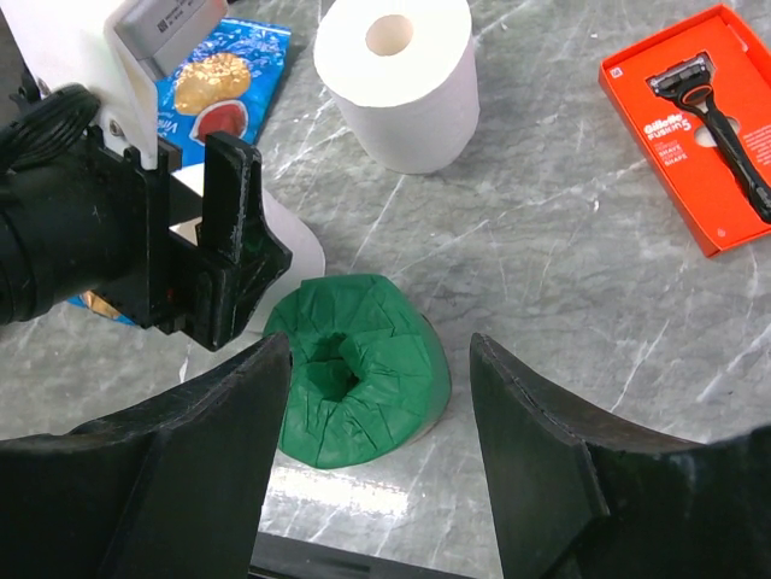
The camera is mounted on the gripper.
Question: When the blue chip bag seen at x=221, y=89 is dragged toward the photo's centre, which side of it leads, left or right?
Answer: right

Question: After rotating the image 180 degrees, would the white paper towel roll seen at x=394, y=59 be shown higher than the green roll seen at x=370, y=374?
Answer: no

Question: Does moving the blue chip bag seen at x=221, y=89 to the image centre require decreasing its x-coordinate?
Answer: no

